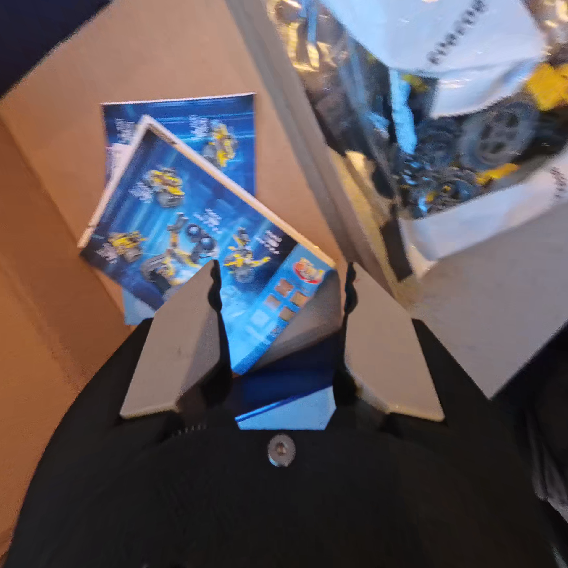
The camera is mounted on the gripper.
- Is it the case that the spot at pixel (222, 194) lies farther from the camera than the spot at pixel (496, 82)? (Y/N)
- Y
- Would you say the blue booklet at (187, 233) lies more than 40 cm from where the camera is? (Y/N)
- N
- Guess how far the spot at pixel (415, 358) is from the lens. A rough figure will do. Reply in plain English.
- It's roughly 7 cm from the lens.
- Work out how far the spot at pixel (283, 20) is from the camera's viewpoint. A rough figure will do. Reply in plain English.
- Its depth is about 15 cm.
- Find the distance between the spot at pixel (227, 490) and the camera. A rough figure will do. Reply in plain English.
- 4 cm.
- Report the depth value at the spot at pixel (528, 165). A rough figure will do. Reply in plain English.
- About 14 cm.
- Checking: how far is the spot at pixel (271, 382) from my camera right now? A rough figure will do. Reply in plain English.
- I'd estimate 19 cm.
- What distance is there between the blue booklet at (187, 233) and the spot at pixel (222, 194)? A rough figure will do. Reply in plain English.
- It comes to 4 cm.
